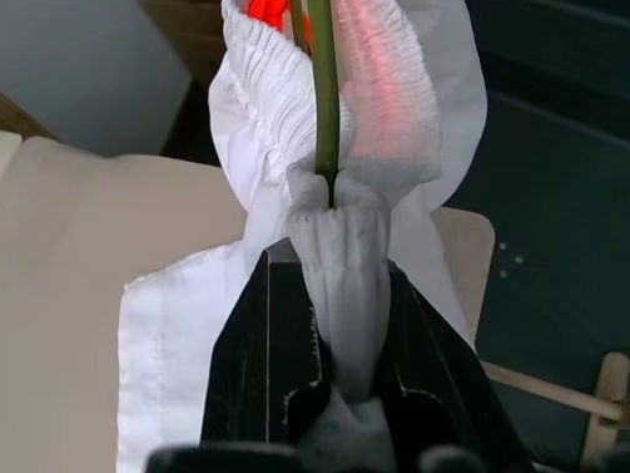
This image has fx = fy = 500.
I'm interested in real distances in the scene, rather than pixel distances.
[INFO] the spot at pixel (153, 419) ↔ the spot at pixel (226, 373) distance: 0.29 m
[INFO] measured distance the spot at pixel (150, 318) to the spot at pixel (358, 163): 0.28 m
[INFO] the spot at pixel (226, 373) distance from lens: 0.06 m
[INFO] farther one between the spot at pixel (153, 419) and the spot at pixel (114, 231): the spot at pixel (114, 231)
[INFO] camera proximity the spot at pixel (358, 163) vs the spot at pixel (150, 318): the spot at pixel (358, 163)
